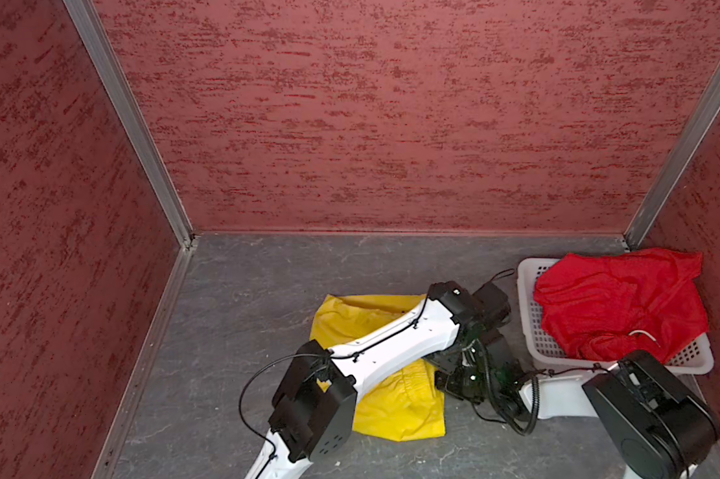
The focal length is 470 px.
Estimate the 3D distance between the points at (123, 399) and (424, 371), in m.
0.640
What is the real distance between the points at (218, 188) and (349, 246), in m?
0.354
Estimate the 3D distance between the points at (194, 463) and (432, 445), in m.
0.440
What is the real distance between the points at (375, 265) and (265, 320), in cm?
29.9
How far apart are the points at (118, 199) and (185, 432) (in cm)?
49.7
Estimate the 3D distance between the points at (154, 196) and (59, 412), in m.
0.546
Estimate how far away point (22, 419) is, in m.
0.715
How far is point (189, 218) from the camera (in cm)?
124.0
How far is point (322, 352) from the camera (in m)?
0.559
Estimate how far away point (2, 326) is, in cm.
68.0
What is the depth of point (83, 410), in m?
0.860
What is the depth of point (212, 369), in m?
0.983
